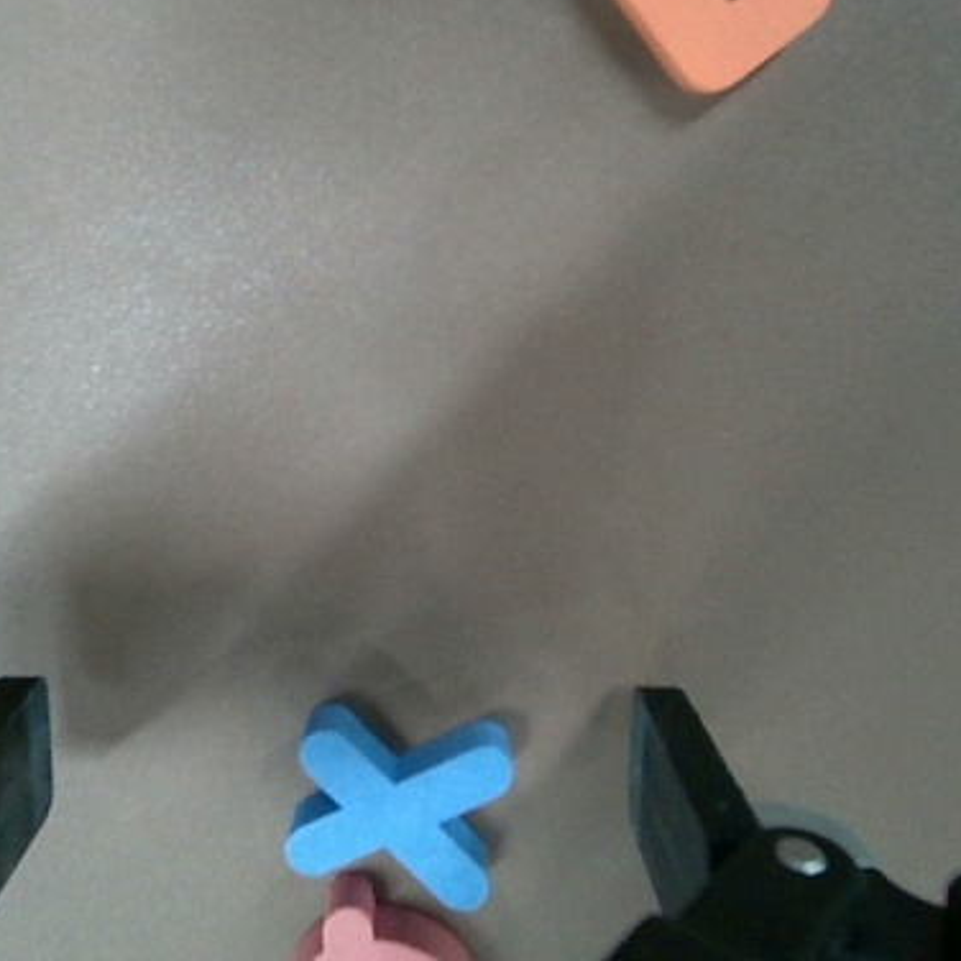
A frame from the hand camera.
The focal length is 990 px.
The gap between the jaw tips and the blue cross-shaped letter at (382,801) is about 2 centimeters.
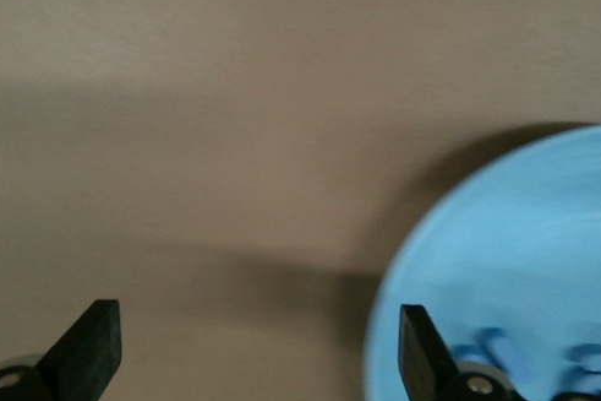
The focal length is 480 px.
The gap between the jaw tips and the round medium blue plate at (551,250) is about 13 centimeters.
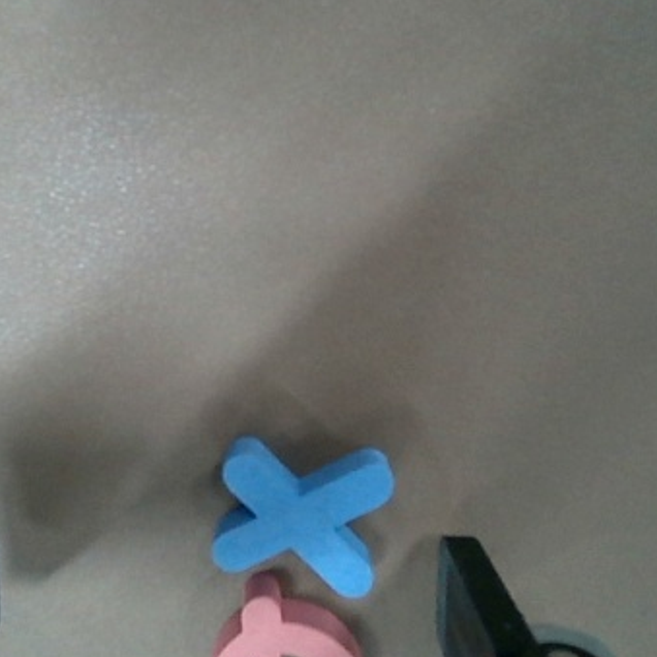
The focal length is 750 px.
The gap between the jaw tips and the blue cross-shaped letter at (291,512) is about 3 centimeters.
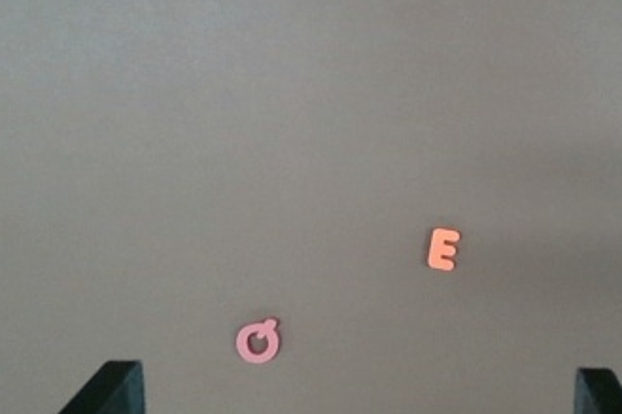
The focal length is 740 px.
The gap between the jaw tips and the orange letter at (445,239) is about 41 centimeters.
